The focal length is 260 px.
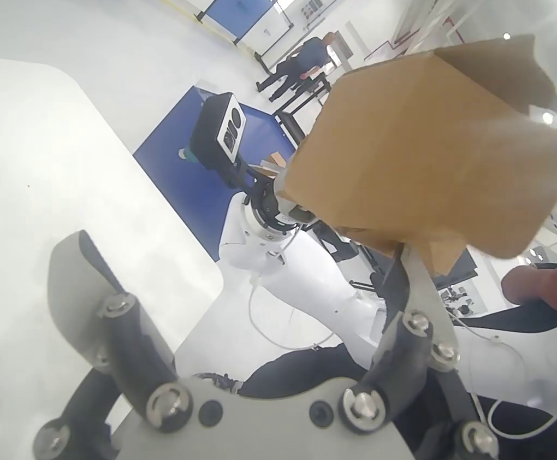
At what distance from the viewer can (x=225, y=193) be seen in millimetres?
666

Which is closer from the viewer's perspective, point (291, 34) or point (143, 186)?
point (143, 186)

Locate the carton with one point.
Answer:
(421, 161)

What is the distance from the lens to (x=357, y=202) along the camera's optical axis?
119 mm

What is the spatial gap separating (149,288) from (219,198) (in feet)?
1.001

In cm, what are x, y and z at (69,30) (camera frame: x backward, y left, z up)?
(-157.1, 139.0, 132.5)

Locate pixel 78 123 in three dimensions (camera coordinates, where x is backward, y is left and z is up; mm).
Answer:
(-483, 392, 209)

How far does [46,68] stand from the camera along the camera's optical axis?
473 mm

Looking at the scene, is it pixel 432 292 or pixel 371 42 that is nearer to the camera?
pixel 432 292

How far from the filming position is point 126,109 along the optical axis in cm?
165.8

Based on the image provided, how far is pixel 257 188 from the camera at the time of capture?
296 mm

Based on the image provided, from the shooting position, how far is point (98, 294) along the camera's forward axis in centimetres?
8.0

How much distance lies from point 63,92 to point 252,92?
4275mm

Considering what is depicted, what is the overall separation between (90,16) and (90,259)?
275.6 centimetres

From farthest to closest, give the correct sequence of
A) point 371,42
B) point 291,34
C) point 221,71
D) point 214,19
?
point 371,42
point 291,34
point 214,19
point 221,71

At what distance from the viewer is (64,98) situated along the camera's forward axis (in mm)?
481

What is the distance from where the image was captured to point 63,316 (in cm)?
7.5

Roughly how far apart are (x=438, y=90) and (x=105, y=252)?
46.8cm
